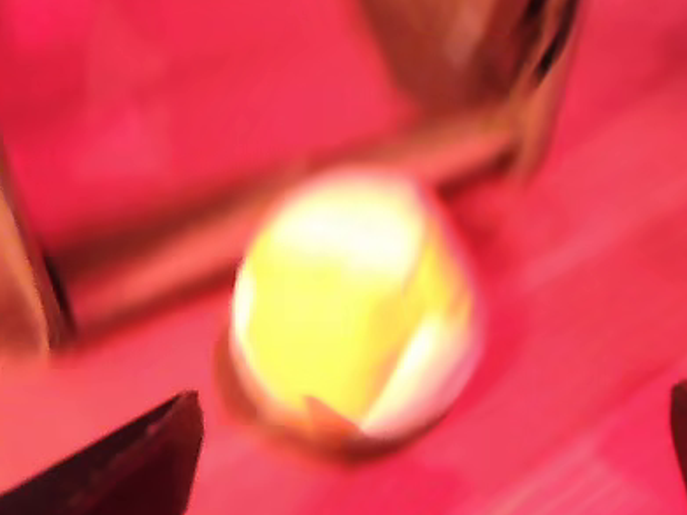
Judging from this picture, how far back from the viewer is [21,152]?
19.6 cm

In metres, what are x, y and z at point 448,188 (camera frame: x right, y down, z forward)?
(0.032, -0.021, 0.239)

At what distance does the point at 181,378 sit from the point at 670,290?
0.13 meters

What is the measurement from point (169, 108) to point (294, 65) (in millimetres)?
38

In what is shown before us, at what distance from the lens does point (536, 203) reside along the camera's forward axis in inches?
9.34

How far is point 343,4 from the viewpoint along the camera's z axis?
0.23 metres

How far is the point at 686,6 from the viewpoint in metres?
0.32

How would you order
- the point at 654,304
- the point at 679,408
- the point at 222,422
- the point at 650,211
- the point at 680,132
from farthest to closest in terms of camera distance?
the point at 680,132 → the point at 650,211 → the point at 654,304 → the point at 222,422 → the point at 679,408

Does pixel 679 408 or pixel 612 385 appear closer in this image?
pixel 679 408

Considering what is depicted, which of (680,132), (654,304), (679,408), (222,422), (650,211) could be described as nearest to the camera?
(679,408)

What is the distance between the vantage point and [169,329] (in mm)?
202

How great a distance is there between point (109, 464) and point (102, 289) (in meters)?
0.10

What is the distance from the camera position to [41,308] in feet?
0.62

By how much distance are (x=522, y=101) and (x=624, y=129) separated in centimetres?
4.9

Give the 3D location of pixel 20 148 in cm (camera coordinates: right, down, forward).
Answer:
(-7.7, -2.6, 19.6)

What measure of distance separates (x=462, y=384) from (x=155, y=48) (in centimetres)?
11.8

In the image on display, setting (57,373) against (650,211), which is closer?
(57,373)

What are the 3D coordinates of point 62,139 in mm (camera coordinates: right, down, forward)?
(-68, -29, 199)

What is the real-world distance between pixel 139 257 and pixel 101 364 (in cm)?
2.7

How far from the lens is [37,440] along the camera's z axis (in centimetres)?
18.2

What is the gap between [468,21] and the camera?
24.2cm

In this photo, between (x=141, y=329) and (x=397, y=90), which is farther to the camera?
(x=397, y=90)

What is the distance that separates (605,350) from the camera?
0.20 meters
